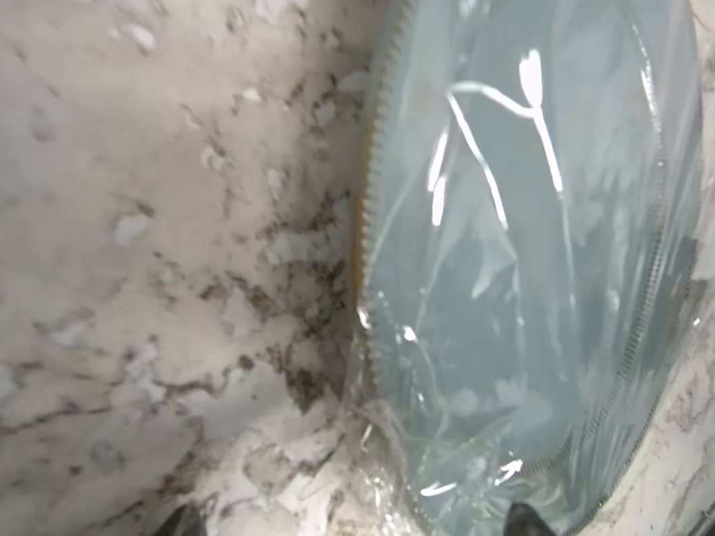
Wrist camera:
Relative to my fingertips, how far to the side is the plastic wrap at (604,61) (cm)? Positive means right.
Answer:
7.9
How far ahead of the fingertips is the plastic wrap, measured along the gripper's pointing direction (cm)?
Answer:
8.9
